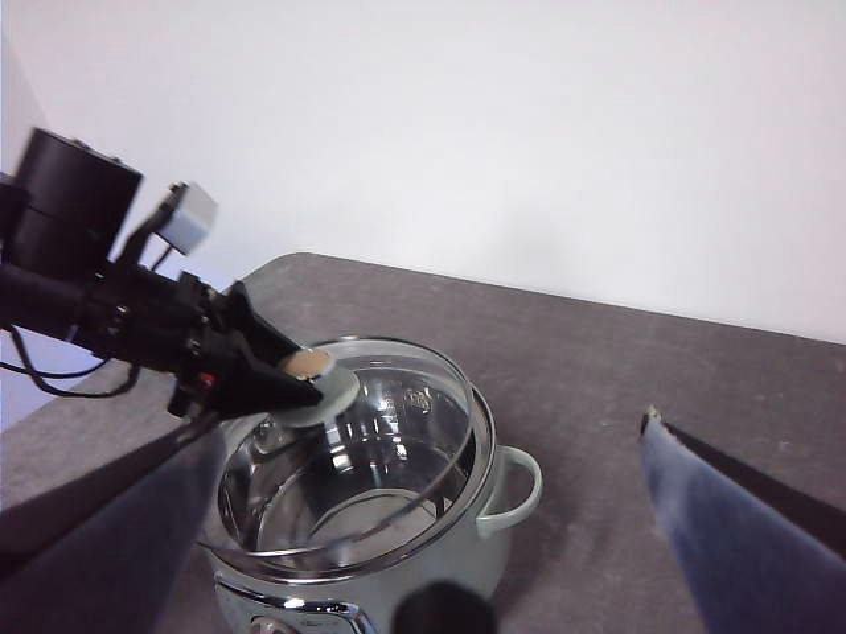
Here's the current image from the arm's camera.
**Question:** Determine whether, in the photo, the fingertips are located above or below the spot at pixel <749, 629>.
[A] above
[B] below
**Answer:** A

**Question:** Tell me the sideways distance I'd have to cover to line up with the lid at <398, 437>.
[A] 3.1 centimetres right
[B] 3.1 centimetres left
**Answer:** B

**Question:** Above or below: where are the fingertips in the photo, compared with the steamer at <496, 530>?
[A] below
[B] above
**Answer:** B

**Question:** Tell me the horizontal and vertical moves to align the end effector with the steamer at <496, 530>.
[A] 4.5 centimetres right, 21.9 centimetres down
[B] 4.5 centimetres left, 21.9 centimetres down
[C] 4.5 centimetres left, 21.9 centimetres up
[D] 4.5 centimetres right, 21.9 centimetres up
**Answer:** A

